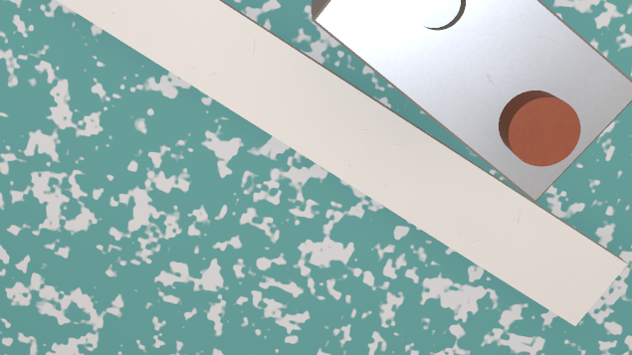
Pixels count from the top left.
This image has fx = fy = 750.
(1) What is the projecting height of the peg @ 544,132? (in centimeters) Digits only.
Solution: 0.8
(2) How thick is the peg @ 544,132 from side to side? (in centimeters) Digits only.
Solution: 1.4
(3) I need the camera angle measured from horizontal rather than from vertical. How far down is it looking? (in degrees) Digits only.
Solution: 74
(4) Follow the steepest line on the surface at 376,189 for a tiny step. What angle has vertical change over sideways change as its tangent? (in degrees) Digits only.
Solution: 0
